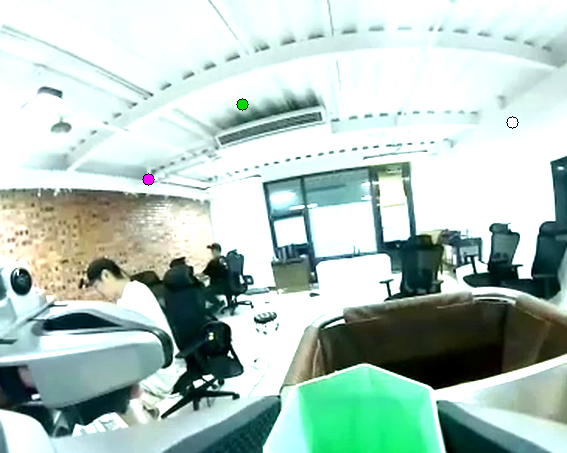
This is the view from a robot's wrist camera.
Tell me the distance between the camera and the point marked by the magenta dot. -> roughly 425 centimetres
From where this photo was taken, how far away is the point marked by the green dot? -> roughly 300 centimetres
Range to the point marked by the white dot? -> roughly 209 centimetres
